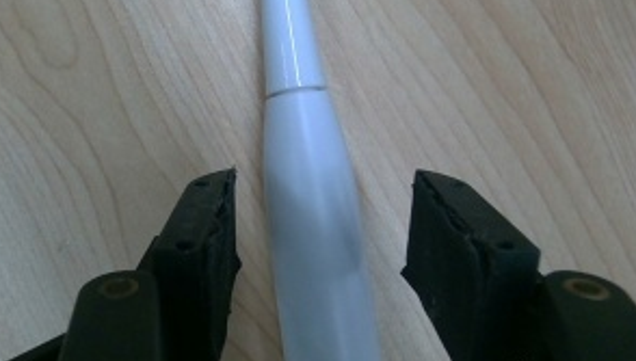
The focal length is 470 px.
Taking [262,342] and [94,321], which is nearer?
[94,321]

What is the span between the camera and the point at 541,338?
66 mm

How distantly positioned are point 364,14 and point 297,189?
62 millimetres

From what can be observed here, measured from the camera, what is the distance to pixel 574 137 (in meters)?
0.148

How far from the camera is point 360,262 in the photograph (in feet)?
0.336

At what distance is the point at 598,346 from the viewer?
58 mm

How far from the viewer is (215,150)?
0.128 m

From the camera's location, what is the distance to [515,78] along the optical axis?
144 millimetres

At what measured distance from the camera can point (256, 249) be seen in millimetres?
131

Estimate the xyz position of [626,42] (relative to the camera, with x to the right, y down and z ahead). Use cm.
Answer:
(9.4, -4.2, 14.9)

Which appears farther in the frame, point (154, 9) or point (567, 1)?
point (567, 1)

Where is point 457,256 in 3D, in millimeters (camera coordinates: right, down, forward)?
(22, 12, 77)

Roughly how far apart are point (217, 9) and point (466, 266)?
95 mm

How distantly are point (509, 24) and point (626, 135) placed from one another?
0.050m

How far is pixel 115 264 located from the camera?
0.124m

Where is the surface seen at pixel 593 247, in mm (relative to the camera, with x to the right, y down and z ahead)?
(84, 21, 150)

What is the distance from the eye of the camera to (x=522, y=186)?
5.72 inches

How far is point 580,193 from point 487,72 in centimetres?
4.7

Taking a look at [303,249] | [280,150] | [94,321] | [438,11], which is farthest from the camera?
[438,11]

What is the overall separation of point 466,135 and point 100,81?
0.342ft

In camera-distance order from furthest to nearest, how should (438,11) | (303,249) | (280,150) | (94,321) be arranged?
(438,11) > (280,150) > (303,249) > (94,321)

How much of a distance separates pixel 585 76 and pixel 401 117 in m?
0.059
